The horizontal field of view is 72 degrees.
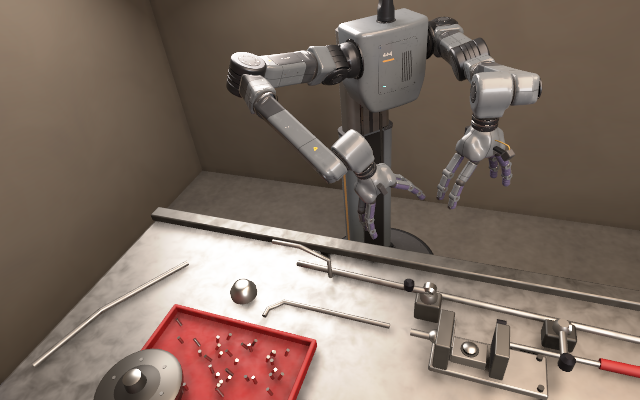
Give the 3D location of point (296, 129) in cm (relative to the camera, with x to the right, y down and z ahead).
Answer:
(-6.0, -17.9, 111.2)

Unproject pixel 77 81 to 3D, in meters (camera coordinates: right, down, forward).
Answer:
(-1.357, -0.663, 2.448)

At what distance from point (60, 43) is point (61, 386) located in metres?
1.83

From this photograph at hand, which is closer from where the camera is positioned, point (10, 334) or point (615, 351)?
point (615, 351)

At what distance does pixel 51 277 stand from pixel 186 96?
60.57 inches

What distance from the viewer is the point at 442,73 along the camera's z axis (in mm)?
2520

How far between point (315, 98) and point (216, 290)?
173.6cm

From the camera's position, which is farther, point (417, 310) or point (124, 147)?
point (124, 147)

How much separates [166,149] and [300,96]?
109.6 cm

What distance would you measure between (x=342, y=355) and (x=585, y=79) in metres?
1.99

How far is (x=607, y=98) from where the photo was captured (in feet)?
7.58

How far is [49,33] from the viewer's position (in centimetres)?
225.4

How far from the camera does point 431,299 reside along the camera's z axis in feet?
4.20

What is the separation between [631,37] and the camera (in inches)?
83.02

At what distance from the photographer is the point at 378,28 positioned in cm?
146.7

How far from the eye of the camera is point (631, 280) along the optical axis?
241.8cm

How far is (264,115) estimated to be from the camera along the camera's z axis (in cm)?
115.4

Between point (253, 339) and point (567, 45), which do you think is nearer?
point (253, 339)

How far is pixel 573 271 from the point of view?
8.214 feet

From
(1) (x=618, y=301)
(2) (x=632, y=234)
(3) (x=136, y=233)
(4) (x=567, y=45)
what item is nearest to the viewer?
(1) (x=618, y=301)

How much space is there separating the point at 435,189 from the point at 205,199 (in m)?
1.72

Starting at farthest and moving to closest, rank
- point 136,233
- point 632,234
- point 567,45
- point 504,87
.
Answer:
point 136,233
point 632,234
point 567,45
point 504,87

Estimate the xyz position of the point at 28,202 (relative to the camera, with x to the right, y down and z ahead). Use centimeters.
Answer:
(-151.4, 1.3, 227.4)
